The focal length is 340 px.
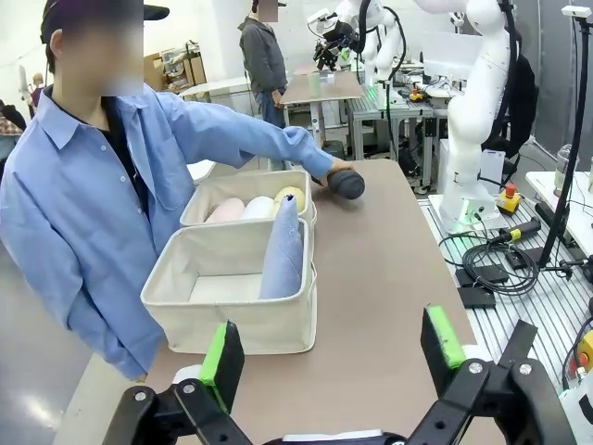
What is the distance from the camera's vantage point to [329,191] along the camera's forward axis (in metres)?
1.00

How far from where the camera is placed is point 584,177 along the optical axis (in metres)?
1.05

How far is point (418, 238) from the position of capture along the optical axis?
773 mm

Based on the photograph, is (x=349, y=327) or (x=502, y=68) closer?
(x=349, y=327)

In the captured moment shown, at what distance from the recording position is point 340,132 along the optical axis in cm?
363.6

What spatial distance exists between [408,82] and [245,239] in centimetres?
273.2

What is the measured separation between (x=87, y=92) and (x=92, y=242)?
0.28 m

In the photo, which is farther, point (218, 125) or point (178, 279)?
point (218, 125)

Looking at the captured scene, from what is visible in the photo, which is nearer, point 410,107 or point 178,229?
point 178,229

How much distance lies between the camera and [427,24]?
3240mm

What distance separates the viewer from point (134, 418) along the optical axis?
79 mm

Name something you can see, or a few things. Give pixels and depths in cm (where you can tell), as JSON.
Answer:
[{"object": "yellow roll", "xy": [297, 194]}, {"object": "white roll", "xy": [259, 207], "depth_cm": 82.9}, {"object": "dark grey roll", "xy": [347, 184], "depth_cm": 88.0}, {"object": "upright periwinkle-blue cone towel", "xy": [283, 250], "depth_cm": 58.8}]

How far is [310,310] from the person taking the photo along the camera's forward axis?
1.874 ft

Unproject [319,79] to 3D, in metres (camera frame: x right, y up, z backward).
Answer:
(0.189, 1.186, -2.525)

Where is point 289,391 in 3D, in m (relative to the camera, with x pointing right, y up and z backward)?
(-0.010, -0.265, -0.497)

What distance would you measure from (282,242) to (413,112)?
2197 millimetres

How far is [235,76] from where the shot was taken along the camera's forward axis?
3.68 meters

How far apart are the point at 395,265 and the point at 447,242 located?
1.211ft
